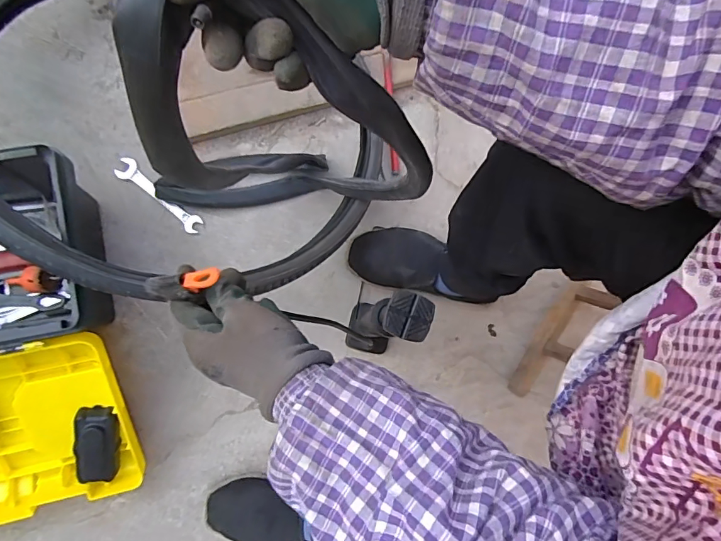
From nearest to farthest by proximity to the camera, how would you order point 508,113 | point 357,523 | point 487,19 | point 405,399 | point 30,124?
point 487,19 < point 508,113 < point 357,523 < point 405,399 < point 30,124

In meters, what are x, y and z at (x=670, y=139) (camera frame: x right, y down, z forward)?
(0.158, -0.066, 0.229)

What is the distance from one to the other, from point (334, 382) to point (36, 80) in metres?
0.727

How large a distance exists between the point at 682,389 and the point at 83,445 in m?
0.643

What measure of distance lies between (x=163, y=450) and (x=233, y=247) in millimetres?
315

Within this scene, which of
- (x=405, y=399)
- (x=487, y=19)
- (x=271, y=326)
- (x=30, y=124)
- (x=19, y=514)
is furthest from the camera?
(x=30, y=124)

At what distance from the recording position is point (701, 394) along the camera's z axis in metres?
0.195

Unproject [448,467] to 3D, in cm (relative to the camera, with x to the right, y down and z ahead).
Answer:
(5.3, 11.9, 27.1)

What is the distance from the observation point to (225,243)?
0.710 metres

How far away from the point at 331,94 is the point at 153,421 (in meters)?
0.580

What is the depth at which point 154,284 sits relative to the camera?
0.347 metres

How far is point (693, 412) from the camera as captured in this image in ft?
0.625

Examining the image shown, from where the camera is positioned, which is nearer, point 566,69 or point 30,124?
point 566,69

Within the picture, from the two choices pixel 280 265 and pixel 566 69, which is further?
pixel 280 265

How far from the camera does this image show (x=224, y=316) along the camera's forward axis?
0.340m

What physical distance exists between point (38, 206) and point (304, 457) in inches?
23.26

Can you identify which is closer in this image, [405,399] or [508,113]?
[508,113]

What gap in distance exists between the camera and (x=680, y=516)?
218 mm

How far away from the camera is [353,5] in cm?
23.0

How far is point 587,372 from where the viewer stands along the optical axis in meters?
0.416

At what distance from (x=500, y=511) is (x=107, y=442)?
530 mm

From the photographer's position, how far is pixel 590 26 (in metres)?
0.205

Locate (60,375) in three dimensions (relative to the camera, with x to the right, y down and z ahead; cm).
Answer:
(-37.0, 13.0, 55.4)
